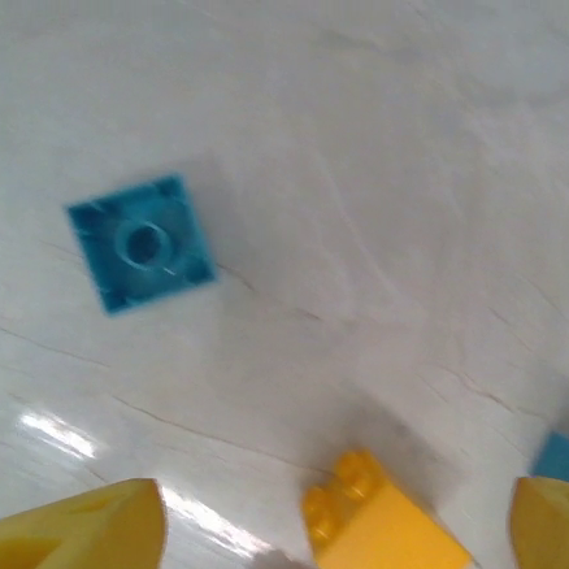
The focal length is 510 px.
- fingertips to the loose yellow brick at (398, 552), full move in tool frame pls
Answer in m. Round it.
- right by 0.02 meters; down by 0.05 meters; forward by 0.03 meters
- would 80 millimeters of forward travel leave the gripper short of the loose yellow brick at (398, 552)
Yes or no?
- no
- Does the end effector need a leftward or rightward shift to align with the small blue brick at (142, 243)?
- left
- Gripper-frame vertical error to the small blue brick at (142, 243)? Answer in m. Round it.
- up by 0.03 meters
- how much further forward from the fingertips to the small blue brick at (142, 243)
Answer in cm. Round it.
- 7 centimeters
